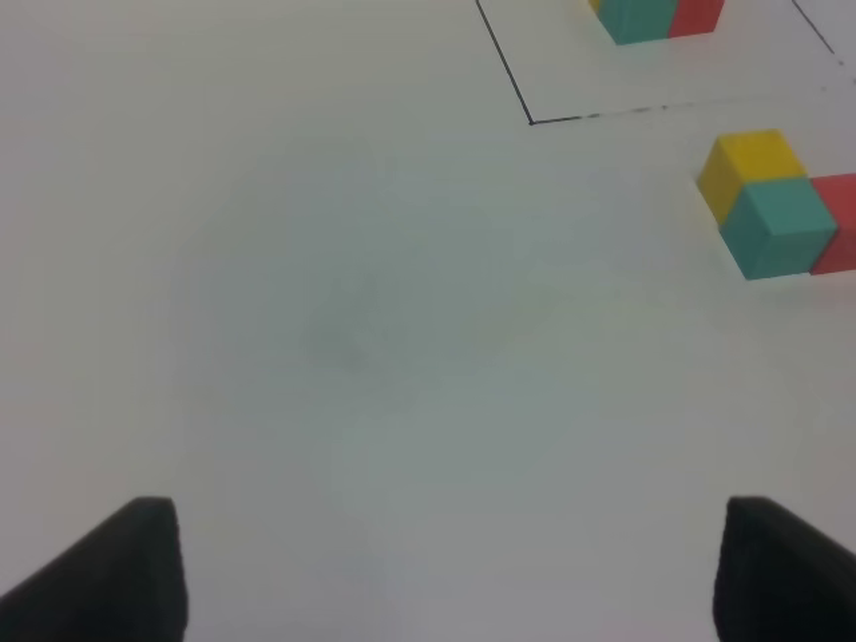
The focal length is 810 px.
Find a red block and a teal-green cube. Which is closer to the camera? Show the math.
Red block: at (702, 23), depth: about 59.3 cm
Teal-green cube: at (777, 230), depth: about 44.2 cm
Compare the depths: 44.2 < 59.3
Closer: teal-green cube
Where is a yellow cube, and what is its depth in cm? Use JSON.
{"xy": [751, 157], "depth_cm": 47.1}
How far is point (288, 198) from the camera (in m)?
0.490
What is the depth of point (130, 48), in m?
0.564
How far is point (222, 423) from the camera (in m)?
0.400
